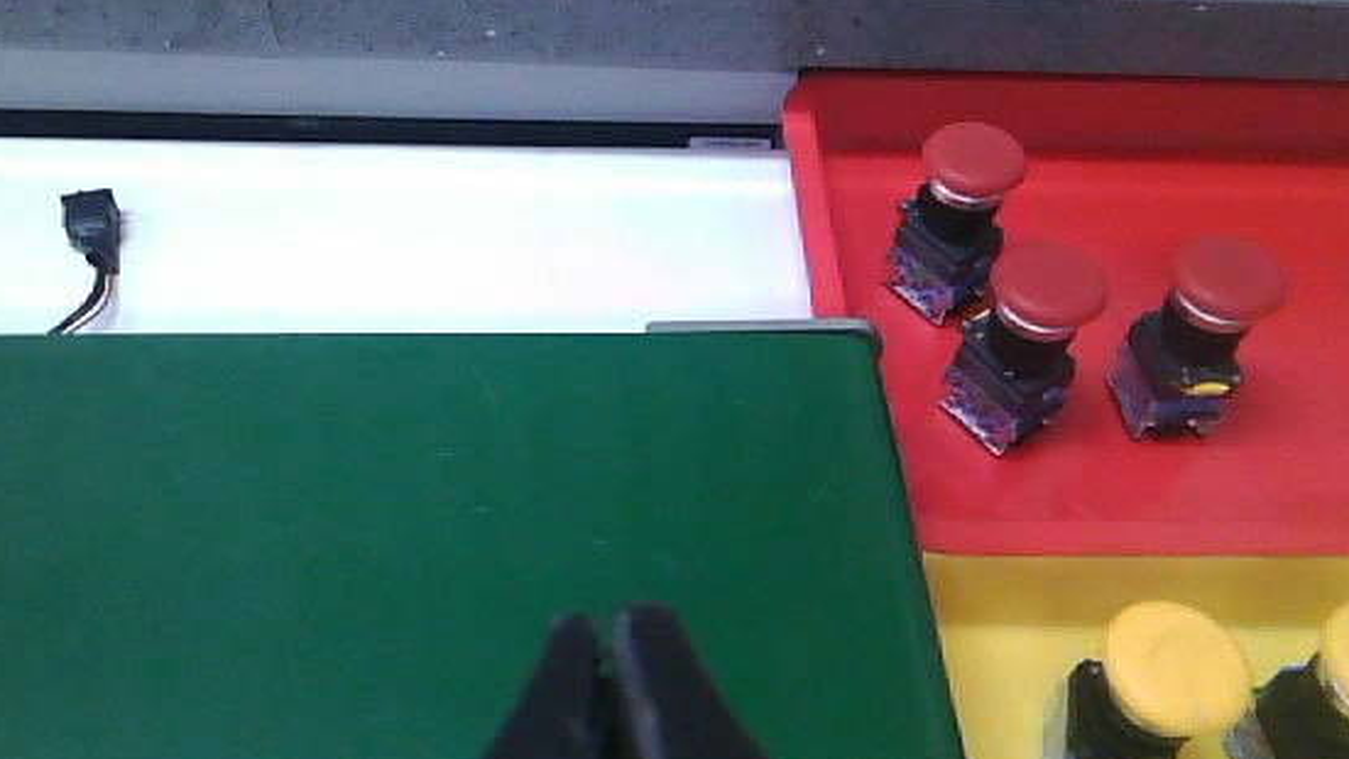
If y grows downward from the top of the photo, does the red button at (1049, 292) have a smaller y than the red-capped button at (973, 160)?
No.
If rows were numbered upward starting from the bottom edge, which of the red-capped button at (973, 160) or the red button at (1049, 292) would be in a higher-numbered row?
The red-capped button.
